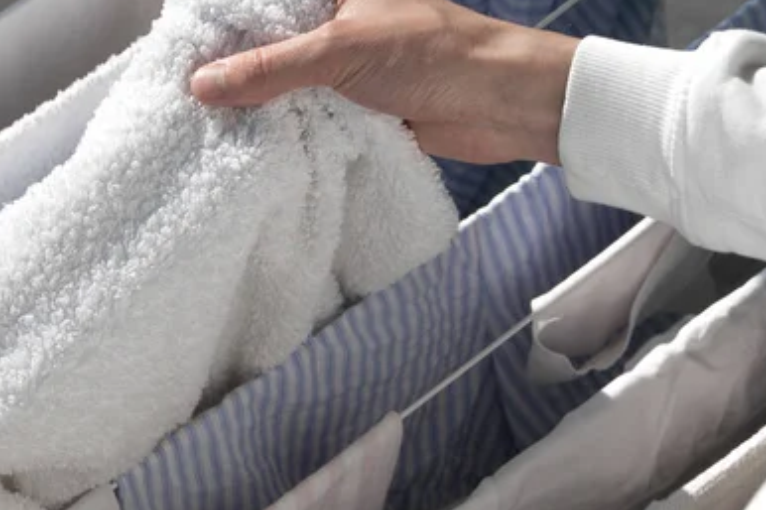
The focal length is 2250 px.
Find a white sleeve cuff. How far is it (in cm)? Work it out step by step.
Pixel: (624, 124)
Endpoints: (622, 207), (626, 44)
Span in pixels = √((626 − 622)² + (207 − 44)²) = 163 px
Actual span ≈ 7.3 cm
Distance from the camera = focal length × actual span ÷ span in pixels = 2250 × 7.3 ÷ 163 = 100.8 cm
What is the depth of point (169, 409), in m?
0.972
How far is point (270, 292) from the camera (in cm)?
98.8
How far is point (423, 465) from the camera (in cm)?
119.3
